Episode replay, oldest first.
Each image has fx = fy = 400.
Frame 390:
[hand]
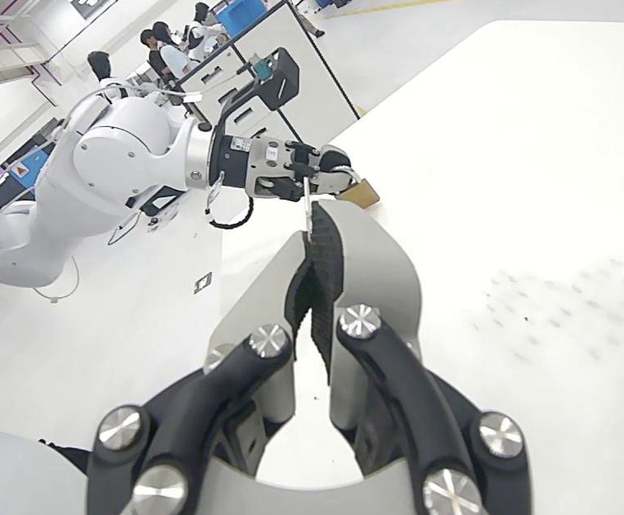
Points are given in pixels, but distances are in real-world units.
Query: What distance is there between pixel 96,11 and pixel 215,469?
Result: A straight line from pixel 96,11 to pixel 215,469 would be 7478 millimetres long.
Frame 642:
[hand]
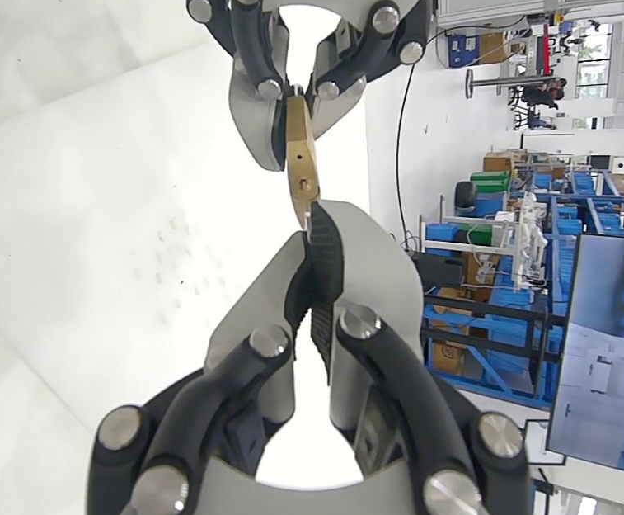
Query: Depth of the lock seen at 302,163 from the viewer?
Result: The camera is separated from the lock seen at 302,163 by 137 millimetres.
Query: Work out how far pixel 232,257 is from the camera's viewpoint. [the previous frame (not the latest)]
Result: Along the camera's viewing axis, pixel 232,257 is 638 millimetres out.
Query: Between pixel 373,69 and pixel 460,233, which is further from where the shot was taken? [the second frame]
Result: For pixel 460,233 versus pixel 373,69, the deeper object is pixel 460,233.
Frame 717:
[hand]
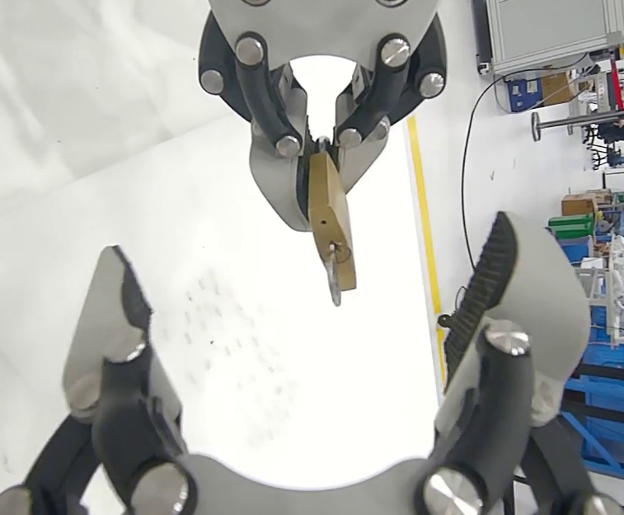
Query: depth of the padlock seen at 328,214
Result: The z-distance from the camera to the padlock seen at 328,214 is 131 millimetres.
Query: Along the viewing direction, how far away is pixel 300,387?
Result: The depth at pixel 300,387 is 338 millimetres.
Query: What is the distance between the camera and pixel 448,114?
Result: The picture puts pixel 448,114 at a depth of 2427 millimetres.
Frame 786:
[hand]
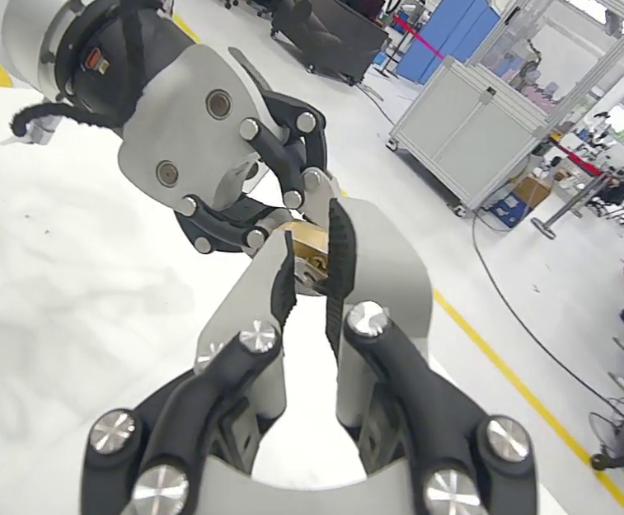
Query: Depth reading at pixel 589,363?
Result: Along the camera's viewing axis, pixel 589,363 is 2548 millimetres out.
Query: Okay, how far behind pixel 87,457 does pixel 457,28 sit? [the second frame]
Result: From the camera, pixel 457,28 is more distant than pixel 87,457 by 2943 millimetres.
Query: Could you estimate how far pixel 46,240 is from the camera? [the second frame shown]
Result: Pixel 46,240 sits 189 millimetres from the camera.
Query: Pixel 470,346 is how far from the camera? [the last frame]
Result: Pixel 470,346 is at a depth of 1975 millimetres.
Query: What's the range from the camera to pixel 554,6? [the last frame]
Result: The camera sees pixel 554,6 at a depth of 2955 millimetres.
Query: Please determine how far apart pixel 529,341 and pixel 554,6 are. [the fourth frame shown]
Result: Measured in 3D, the distance from pixel 529,341 to pixel 554,6 is 2630 millimetres.
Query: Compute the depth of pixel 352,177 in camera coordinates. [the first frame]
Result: The camera sees pixel 352,177 at a depth of 465 millimetres.
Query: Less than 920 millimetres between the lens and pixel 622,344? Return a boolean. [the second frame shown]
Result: false
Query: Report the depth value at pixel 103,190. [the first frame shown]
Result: Pixel 103,190 sits 409 millimetres from the camera.
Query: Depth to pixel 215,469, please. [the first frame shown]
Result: Seen from the camera, pixel 215,469 lies at a depth of 65 millimetres.
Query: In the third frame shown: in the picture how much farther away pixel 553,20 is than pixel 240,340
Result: Pixel 553,20 is more remote from the camera than pixel 240,340 by 2287 millimetres.
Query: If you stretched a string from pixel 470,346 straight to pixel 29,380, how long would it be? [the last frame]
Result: Measured in 3D, the distance from pixel 470,346 to pixel 29,380 is 2007 millimetres.
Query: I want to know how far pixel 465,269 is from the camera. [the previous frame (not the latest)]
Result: In camera coordinates, pixel 465,269 has a depth of 2598 millimetres.
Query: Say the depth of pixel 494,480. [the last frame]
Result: The estimated depth of pixel 494,480 from the camera is 66 millimetres.
